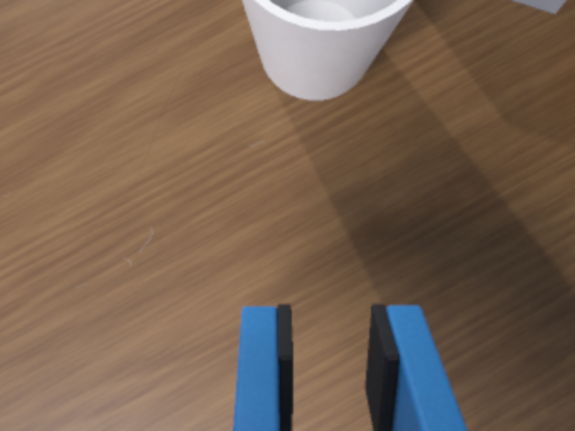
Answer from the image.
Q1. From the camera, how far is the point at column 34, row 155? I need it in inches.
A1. 11.5 in or so.

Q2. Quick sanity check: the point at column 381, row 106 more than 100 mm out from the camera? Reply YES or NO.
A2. YES

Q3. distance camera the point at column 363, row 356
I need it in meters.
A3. Around 0.274 m.

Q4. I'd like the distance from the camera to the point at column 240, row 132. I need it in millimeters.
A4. It's 297 mm away.

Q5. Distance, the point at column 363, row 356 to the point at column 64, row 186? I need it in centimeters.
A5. Around 15.3 cm, point to point.

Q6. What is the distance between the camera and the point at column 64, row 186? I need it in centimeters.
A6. About 28.8 cm from the camera.

